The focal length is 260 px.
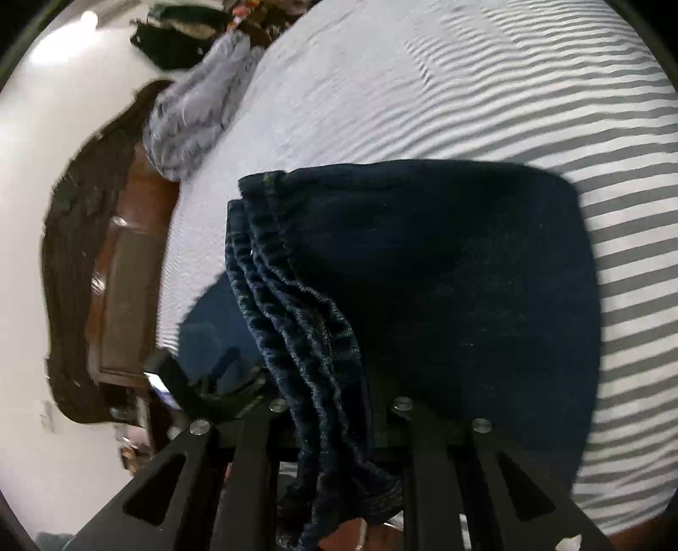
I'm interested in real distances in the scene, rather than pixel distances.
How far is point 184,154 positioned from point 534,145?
1.187 m

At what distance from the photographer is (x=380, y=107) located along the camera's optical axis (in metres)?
0.261

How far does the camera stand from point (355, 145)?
280 mm

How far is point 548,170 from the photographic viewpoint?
0.133m

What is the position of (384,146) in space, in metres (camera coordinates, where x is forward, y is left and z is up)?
(0.248, -0.050, 0.149)

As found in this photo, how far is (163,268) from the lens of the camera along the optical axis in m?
1.043

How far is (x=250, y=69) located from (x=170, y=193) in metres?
0.761

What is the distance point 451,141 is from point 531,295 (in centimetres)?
15.2

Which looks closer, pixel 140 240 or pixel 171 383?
pixel 171 383

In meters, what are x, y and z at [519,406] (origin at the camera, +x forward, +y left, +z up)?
(0.119, -0.111, -0.074)

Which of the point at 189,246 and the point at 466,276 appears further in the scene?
the point at 189,246

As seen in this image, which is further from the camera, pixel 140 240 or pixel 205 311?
pixel 140 240

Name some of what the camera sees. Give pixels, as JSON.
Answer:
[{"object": "pants", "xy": [424, 288]}]

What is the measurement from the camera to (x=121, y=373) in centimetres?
81.4

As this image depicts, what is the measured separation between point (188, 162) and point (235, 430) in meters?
1.219

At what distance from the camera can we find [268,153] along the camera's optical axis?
0.442 m

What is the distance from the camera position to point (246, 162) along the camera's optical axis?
0.515m

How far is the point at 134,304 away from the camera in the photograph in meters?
0.926
